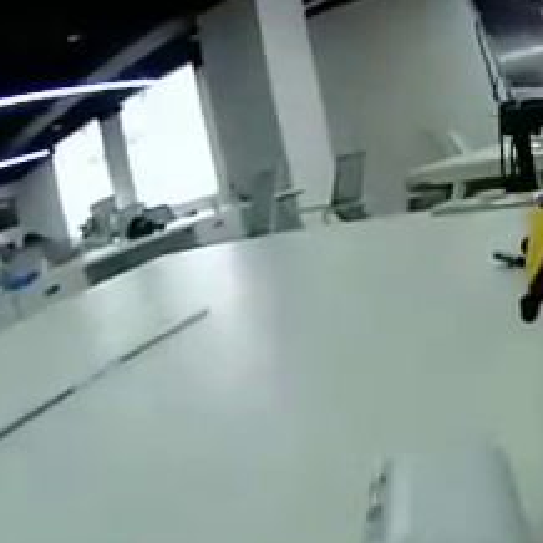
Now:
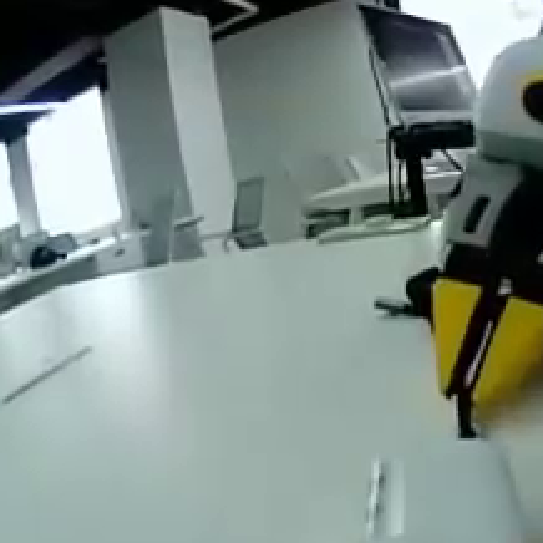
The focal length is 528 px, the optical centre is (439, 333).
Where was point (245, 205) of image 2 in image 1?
[345, 179]
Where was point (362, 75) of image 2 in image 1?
[468, 51]
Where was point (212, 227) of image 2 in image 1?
[312, 200]
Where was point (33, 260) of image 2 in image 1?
[130, 231]
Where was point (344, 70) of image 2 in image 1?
[448, 46]
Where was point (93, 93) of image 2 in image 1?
[187, 70]
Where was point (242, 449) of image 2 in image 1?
[371, 412]
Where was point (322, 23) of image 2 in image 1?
[423, 0]
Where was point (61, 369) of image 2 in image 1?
[174, 333]
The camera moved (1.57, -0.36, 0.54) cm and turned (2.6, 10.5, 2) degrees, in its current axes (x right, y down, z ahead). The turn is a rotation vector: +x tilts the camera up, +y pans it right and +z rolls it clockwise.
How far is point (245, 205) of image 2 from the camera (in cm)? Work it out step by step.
Same point in image 1: (345, 179)
Lens distortion: too large to triangulate
Estimated depth ≈ 314.4 cm
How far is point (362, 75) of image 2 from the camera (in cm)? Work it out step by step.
Same point in image 1: (468, 51)
Lens distortion: too large to triangulate
Estimated depth ≈ 434.0 cm
